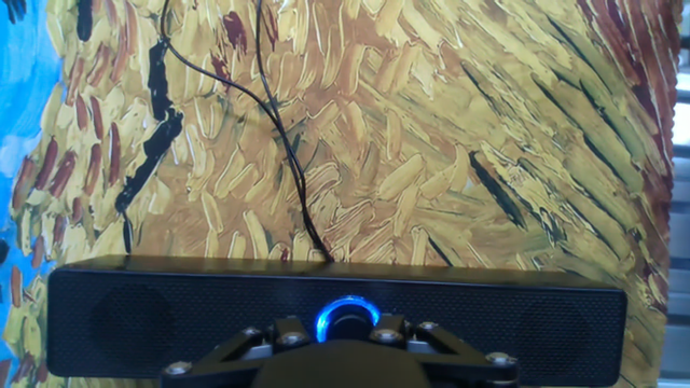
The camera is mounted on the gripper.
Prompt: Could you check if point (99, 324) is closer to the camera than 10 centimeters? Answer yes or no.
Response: No

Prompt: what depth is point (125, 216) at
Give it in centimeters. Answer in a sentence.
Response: The range from the camera to point (125, 216) is 31.2 centimeters.

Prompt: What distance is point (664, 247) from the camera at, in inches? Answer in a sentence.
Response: Point (664, 247) is at a depth of 13.5 inches.

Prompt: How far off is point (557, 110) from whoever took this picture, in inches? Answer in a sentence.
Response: The camera is separated from point (557, 110) by 13.4 inches.

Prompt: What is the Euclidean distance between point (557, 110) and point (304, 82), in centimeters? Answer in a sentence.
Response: The vector from point (557, 110) to point (304, 82) has a length of 17.6 centimeters.

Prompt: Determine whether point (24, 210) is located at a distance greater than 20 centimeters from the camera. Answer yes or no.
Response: Yes

